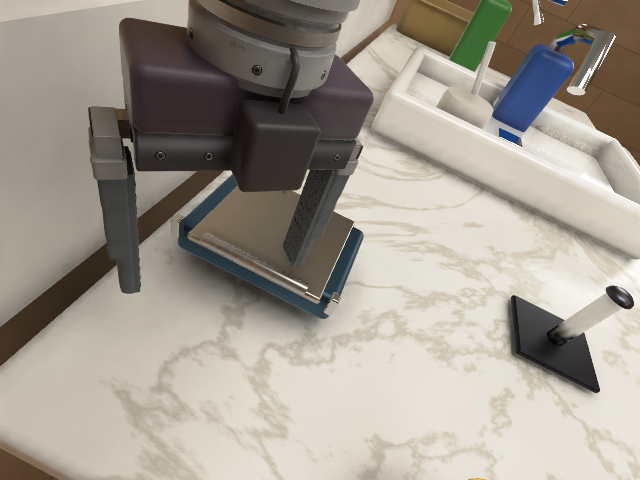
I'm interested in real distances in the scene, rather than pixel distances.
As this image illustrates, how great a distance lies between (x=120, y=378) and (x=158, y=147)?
19.9 cm

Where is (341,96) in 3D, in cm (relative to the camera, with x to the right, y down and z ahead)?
(1.0, -6.9, 17.1)

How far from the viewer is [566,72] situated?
0.744 m

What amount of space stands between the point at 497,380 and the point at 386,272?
0.529 feet

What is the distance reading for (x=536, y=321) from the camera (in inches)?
17.28

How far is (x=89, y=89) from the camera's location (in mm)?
240

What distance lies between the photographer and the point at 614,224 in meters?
0.622

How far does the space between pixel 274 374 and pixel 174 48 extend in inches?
9.87

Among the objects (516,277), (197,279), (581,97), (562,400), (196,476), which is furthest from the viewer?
(581,97)

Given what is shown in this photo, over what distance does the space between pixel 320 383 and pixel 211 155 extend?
22.5 cm

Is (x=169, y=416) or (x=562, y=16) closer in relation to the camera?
(x=169, y=416)

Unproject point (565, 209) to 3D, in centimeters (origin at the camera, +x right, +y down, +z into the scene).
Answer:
(43.5, -5.4, 63.4)

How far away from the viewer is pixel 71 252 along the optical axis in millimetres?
300

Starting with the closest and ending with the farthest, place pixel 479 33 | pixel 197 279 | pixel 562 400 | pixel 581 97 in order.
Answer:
pixel 197 279
pixel 562 400
pixel 479 33
pixel 581 97

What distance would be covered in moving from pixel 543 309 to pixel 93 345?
497 mm

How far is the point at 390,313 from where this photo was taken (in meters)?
0.390

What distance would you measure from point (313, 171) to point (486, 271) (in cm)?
35.6

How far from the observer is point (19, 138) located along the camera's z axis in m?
0.210

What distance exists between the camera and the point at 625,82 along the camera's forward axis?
291.6 cm

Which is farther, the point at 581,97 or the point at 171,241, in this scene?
the point at 581,97

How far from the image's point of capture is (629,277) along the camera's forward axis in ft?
2.005

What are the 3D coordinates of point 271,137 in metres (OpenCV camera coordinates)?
(-0.020, -0.042, 0.146)

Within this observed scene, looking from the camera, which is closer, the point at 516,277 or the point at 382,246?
the point at 382,246
